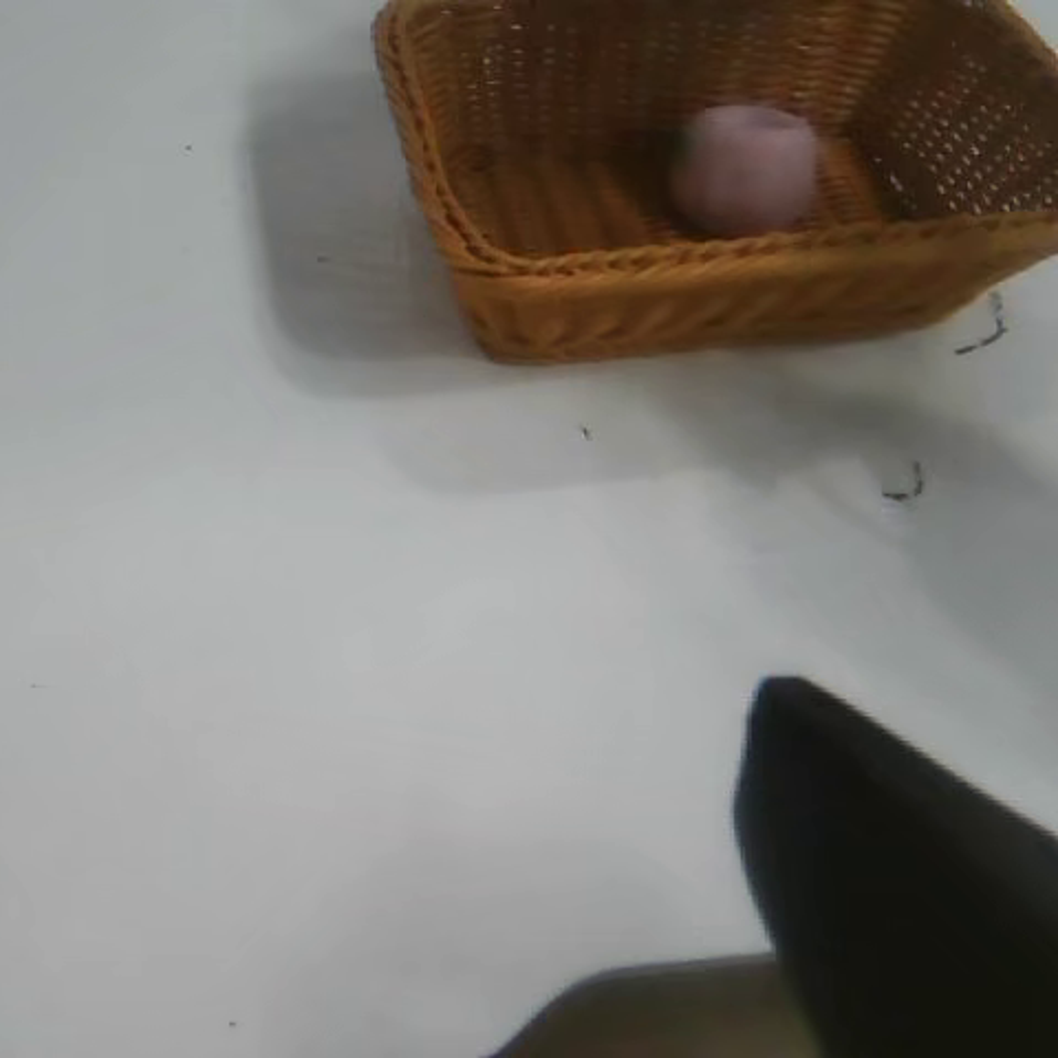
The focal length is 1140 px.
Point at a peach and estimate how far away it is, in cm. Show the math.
Pixel: (748, 166)
Edges: (673, 170), (816, 170)
Size in pixels = 816 − 673 = 143 px
True size ≈ 5.5 cm
Distance = focal length × true size / size in pixels = 1140 × 5.5 / 143 = 43.8 cm
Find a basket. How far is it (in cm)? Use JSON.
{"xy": [618, 309], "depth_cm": 39.7}
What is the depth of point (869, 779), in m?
0.10
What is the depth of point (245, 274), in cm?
46.8
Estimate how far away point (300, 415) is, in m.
0.42
